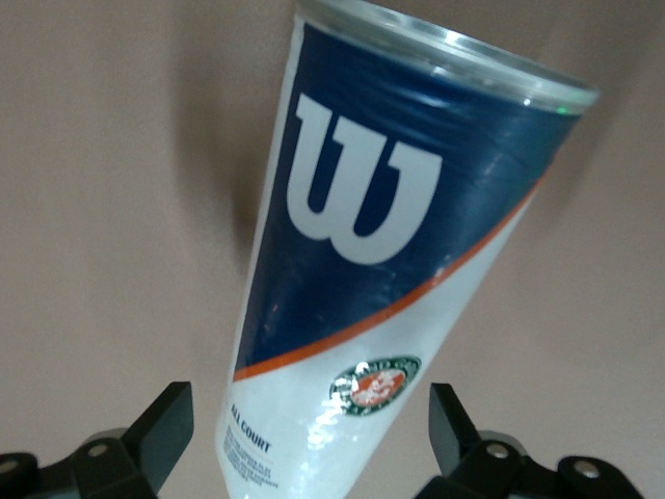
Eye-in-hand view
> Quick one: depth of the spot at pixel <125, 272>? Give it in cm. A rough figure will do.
19 cm
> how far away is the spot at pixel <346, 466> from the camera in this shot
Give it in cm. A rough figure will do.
15 cm
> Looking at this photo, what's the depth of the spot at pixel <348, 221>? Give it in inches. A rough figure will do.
3 in
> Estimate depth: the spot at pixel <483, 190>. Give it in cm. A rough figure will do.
8 cm
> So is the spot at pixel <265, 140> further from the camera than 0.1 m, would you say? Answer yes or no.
yes
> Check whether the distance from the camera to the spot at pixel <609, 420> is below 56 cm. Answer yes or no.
yes
